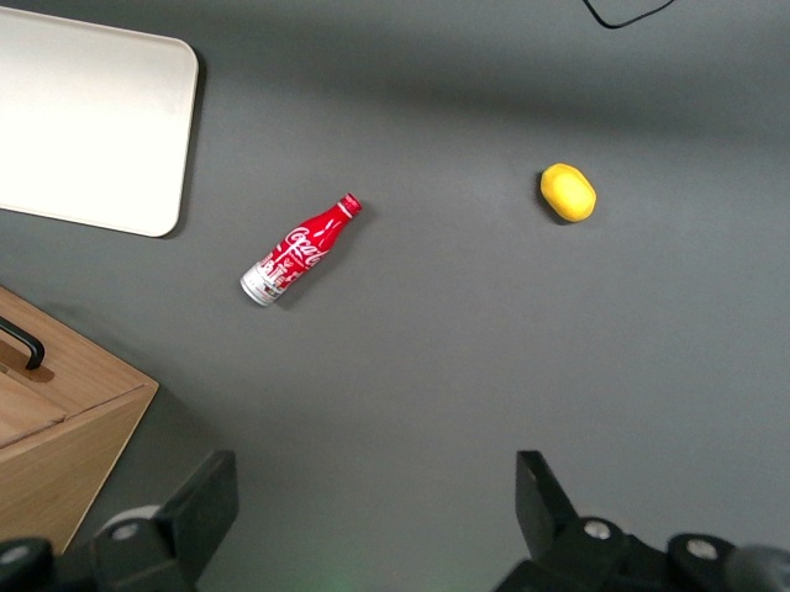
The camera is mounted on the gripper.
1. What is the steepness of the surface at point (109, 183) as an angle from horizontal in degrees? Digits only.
0
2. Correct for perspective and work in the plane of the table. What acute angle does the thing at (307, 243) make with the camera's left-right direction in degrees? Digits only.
42
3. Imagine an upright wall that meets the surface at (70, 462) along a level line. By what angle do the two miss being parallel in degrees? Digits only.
1
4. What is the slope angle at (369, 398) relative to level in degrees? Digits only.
0
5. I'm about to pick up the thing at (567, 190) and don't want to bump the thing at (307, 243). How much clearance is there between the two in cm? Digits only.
24
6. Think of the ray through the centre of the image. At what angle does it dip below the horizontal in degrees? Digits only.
85
